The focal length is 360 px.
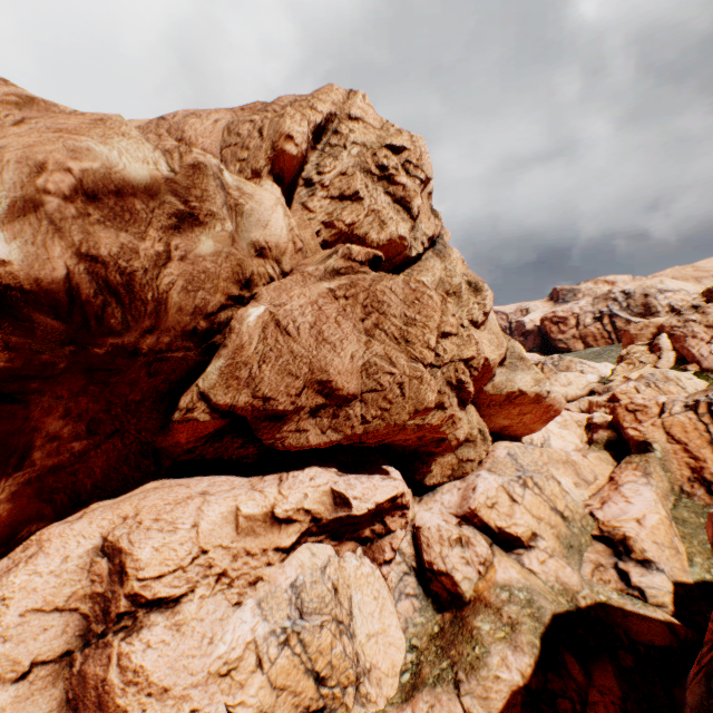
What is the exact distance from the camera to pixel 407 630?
1762 cm

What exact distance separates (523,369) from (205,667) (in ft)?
69.8

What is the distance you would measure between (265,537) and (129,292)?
10.3 metres

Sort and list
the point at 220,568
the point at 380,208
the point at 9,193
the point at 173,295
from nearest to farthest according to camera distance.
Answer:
1. the point at 9,193
2. the point at 173,295
3. the point at 220,568
4. the point at 380,208

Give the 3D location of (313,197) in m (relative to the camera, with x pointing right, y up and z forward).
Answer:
(-2.51, 9.29, 20.86)

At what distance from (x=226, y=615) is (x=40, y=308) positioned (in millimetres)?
11768

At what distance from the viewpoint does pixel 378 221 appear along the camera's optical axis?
67.0 feet

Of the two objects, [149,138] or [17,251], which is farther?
[149,138]

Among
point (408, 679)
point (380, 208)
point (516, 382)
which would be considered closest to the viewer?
point (408, 679)

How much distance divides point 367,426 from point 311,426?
2.55 m

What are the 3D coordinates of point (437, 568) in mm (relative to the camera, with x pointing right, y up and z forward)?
(4177, -10976, 18438)

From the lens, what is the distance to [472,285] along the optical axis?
2205 centimetres

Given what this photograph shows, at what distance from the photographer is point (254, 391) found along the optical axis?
1453 centimetres

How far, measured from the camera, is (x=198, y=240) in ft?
44.1

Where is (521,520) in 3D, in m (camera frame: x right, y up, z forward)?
(8.80, -8.74, 18.95)

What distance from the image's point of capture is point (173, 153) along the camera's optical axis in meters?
12.5

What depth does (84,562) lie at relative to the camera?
11703 millimetres

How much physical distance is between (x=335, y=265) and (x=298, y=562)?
1354cm

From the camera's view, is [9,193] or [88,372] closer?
[9,193]

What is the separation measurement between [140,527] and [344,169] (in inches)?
790

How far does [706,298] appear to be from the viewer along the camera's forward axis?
127 feet

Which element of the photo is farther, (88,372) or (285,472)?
(285,472)

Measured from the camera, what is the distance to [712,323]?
114 ft
